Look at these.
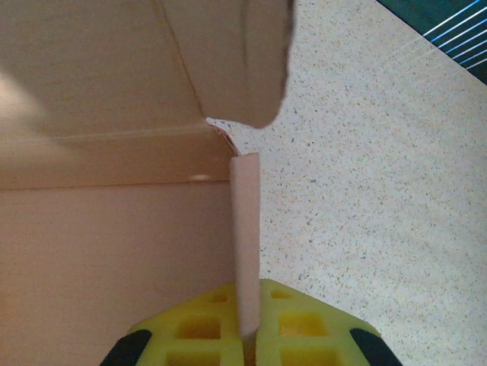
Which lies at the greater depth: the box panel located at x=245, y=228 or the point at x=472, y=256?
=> The point at x=472, y=256.
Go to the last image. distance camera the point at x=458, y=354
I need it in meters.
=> Around 0.370 metres.
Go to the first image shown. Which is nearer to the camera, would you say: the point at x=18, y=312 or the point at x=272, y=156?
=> The point at x=18, y=312.
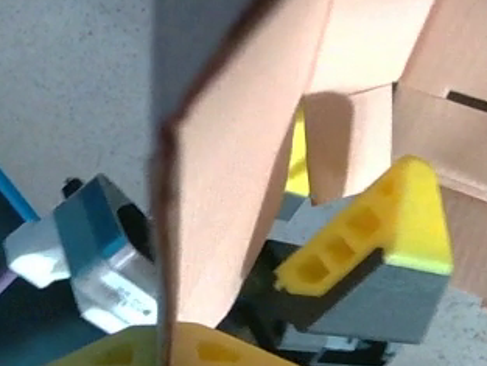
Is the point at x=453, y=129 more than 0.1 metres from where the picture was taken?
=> Yes.
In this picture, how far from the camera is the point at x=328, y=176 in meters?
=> Around 0.255 metres.
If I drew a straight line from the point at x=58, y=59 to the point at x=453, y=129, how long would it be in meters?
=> Around 0.292 metres.
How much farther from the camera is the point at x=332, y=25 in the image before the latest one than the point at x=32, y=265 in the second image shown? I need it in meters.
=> 0.148 metres.
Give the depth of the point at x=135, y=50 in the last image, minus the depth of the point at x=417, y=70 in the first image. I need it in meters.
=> -0.065 metres.
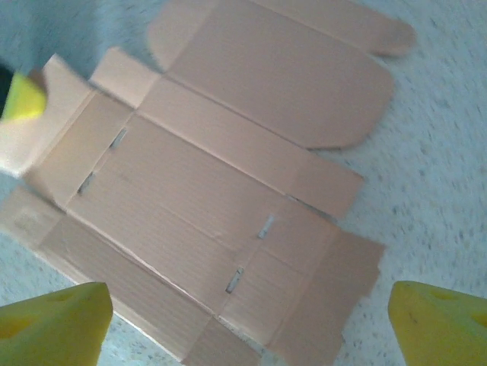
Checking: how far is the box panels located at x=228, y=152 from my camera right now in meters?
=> Around 0.242 metres.
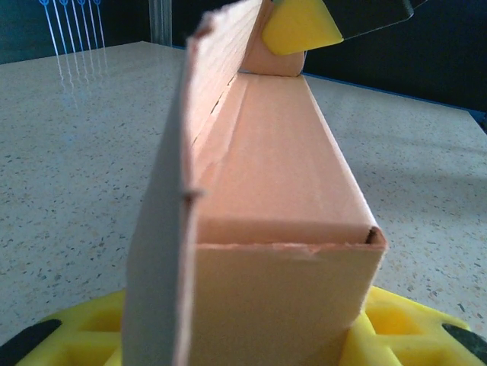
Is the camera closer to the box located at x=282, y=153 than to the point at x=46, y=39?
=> Yes.
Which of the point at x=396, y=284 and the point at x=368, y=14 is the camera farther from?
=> The point at x=396, y=284.
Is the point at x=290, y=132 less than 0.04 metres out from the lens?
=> No.
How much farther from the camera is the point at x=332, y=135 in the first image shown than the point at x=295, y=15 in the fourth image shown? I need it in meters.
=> 0.191 metres.
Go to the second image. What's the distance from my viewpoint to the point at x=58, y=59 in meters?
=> Around 0.423 metres.
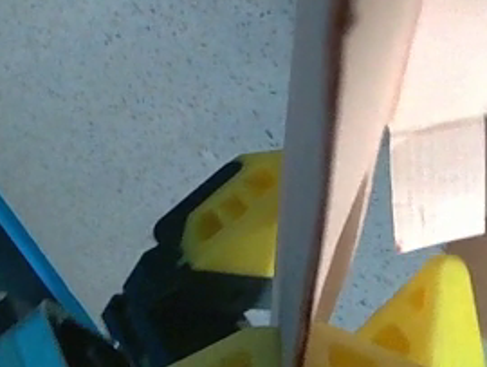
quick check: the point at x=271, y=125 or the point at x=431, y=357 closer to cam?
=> The point at x=431, y=357.
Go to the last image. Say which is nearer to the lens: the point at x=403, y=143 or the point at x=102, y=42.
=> The point at x=403, y=143.
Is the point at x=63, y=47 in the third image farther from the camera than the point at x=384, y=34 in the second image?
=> Yes.
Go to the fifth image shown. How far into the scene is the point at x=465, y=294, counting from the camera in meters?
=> Around 0.197 metres.
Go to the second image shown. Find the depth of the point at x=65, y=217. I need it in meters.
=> Around 0.207 metres.
